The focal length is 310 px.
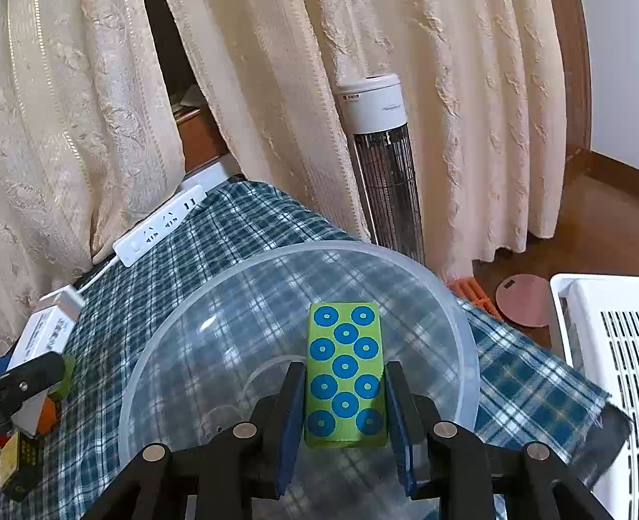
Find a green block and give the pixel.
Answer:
(346, 374)

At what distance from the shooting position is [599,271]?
95.4 centimetres

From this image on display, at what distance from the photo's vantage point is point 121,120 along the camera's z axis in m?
0.35

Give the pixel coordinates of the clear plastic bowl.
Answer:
[467,339]

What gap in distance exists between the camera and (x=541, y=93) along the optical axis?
0.78 m

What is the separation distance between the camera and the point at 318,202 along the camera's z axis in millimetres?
596

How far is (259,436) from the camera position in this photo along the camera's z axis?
7.2 centimetres

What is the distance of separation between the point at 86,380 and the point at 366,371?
1.068 ft

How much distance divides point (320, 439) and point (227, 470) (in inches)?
1.84

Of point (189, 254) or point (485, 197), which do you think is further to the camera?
point (485, 197)

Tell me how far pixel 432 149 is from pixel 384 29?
33.4 cm

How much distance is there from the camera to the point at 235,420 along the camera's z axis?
176 millimetres

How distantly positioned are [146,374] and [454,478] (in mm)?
215

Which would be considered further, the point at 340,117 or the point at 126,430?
the point at 340,117

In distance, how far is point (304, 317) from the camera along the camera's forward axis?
232mm

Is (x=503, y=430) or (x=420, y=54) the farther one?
(x=420, y=54)

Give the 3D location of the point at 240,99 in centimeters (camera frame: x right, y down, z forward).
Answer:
(-15.4, -30.5, 52.4)

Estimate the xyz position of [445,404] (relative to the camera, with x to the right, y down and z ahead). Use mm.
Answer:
(64, 73, 138)

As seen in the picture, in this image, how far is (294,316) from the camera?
0.23 metres
